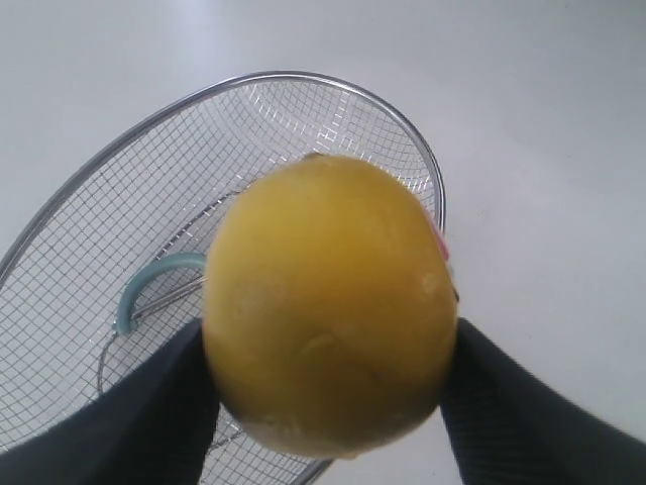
camera to point x=388, y=287 distance pls
Tell me briefly.
=> The z-distance from the camera to point x=388, y=287 is 9.2 centimetres.
Checking: how far is the lemon at x=332, y=304 from my camera right now? Answer in a sentence.
=> The photo places the lemon at x=332, y=304 at a depth of 9.0 centimetres.
What's the camera depth reading for point x=617, y=103? Tell me briefly.
=> Measured from the camera, point x=617, y=103 is 43.9 centimetres away.
Point x=273, y=380 is less than 5.6 centimetres from camera, true? (Y/N)
=> N.
From the camera's point of view, is point x=313, y=262 or point x=222, y=452 farther away? Answer in a sentence.
=> Of point x=222, y=452 and point x=313, y=262, the camera is farther from point x=222, y=452.
Taking depth into account, what's the distance between the lemon at x=332, y=304 and point x=273, y=380? Answer in a sentence.
=> Measured point to point, the lemon at x=332, y=304 and point x=273, y=380 are 1.8 centimetres apart.
Point x=446, y=321 — depth? Answer in a sentence.
=> The estimated depth of point x=446, y=321 from the camera is 9.9 centimetres.
How far are point x=617, y=103 and point x=388, y=287 from each other? Answer in a sentence.
=> The direct distance between point x=617, y=103 and point x=388, y=287 works out to 44.1 centimetres.
